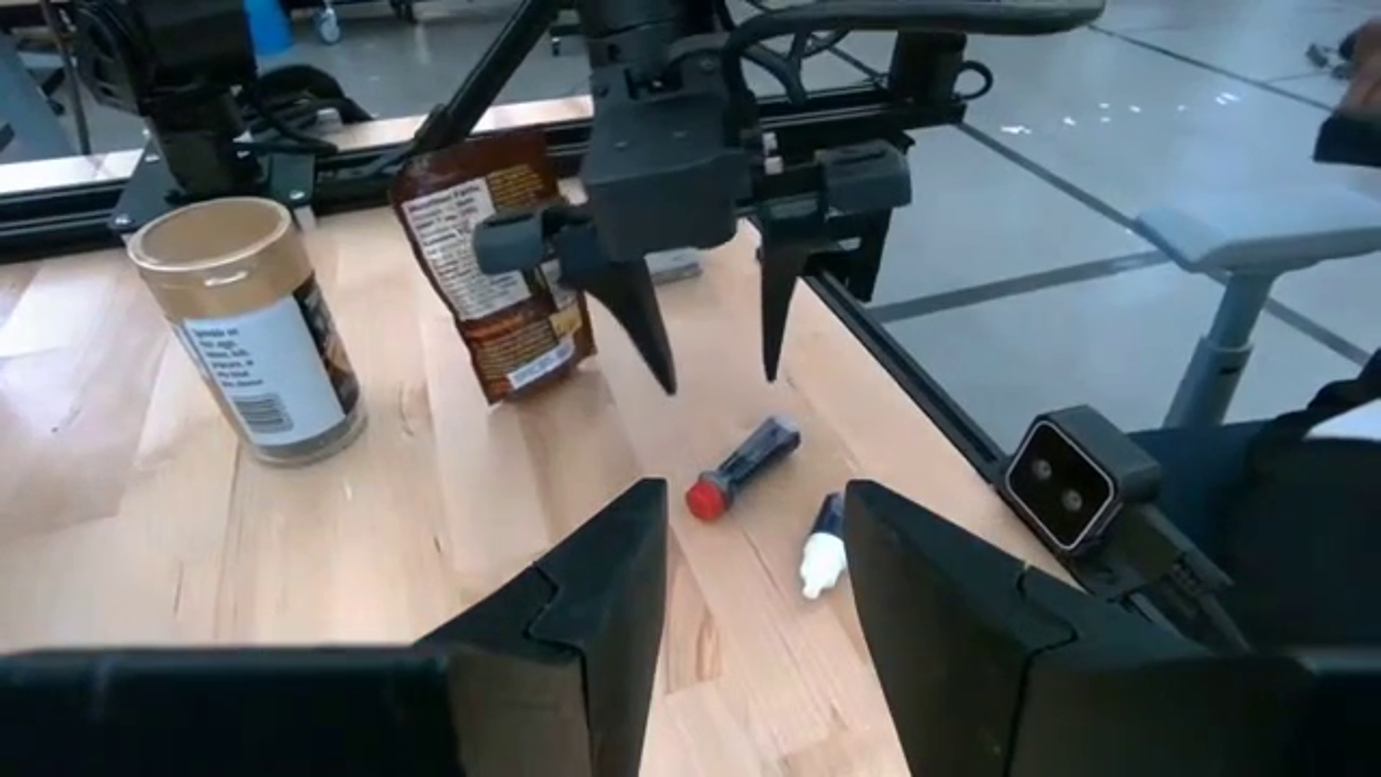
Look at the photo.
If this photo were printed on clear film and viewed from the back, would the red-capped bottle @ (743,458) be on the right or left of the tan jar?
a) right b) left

b

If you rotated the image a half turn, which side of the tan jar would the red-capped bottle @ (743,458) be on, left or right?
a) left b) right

a

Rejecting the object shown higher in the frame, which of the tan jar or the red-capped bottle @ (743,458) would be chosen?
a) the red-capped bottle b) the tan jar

a

